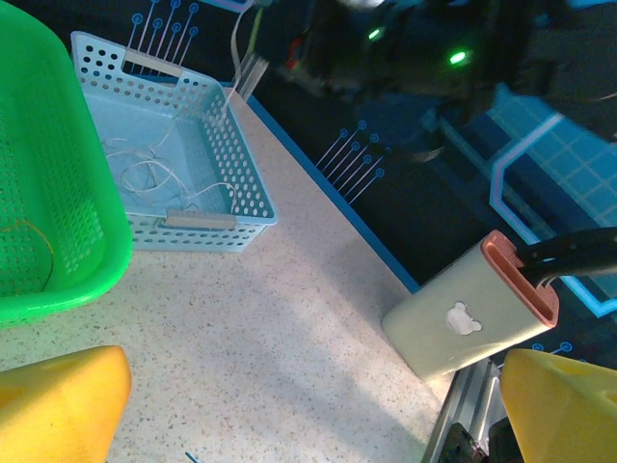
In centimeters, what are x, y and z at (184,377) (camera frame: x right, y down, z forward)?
(-12.0, 14.3, 36.3)

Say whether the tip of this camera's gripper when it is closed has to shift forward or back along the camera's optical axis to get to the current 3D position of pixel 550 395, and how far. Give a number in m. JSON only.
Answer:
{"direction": "back", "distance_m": 0.018}

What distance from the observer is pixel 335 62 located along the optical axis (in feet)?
0.850

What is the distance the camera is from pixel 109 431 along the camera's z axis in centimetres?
8.7

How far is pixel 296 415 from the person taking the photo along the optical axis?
1.337 ft

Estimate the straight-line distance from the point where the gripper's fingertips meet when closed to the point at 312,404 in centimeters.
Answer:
37.4

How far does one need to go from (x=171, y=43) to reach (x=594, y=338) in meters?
0.873

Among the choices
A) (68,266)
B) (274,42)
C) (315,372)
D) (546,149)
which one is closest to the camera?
(274,42)

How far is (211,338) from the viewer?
15.98 inches

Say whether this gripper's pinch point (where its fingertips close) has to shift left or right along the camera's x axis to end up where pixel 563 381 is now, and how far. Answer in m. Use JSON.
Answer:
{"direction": "right", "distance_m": 0.049}

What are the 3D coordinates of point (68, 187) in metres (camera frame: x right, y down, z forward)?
(-0.229, -0.041, 0.356)

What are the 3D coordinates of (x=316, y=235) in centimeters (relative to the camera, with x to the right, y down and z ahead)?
(1.4, 0.8, 64.0)

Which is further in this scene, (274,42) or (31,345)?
(31,345)

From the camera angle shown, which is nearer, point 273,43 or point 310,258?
point 273,43

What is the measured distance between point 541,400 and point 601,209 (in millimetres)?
631

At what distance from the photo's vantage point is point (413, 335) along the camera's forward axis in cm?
55.3

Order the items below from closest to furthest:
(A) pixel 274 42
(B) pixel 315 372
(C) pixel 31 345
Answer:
(A) pixel 274 42
(C) pixel 31 345
(B) pixel 315 372

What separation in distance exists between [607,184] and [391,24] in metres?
0.510

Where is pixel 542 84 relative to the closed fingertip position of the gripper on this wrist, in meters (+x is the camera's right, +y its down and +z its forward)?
(0.127, -0.115, 0.111)

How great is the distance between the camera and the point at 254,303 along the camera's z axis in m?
0.471

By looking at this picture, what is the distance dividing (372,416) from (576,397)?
44.9 centimetres

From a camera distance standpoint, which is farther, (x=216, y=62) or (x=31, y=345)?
(x=216, y=62)

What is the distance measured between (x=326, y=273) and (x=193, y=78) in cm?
36.3

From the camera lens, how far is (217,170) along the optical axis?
57.0 cm

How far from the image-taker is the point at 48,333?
31.9cm

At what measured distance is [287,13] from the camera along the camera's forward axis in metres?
0.252

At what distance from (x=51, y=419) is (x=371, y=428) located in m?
0.456
